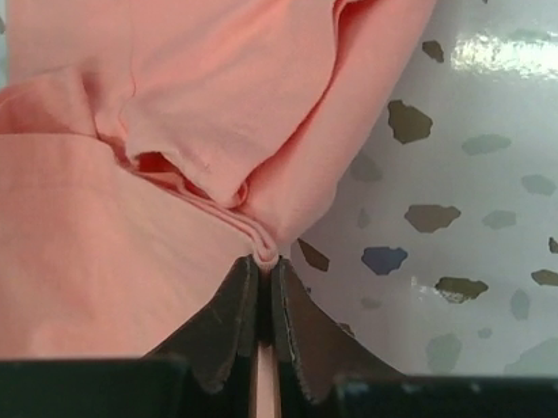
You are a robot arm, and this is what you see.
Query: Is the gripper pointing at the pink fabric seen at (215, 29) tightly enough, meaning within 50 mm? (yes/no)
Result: yes
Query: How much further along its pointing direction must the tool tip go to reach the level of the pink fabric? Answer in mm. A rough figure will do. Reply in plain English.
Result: The along-axis distance from the fingertips to the pink fabric works out to 113 mm.
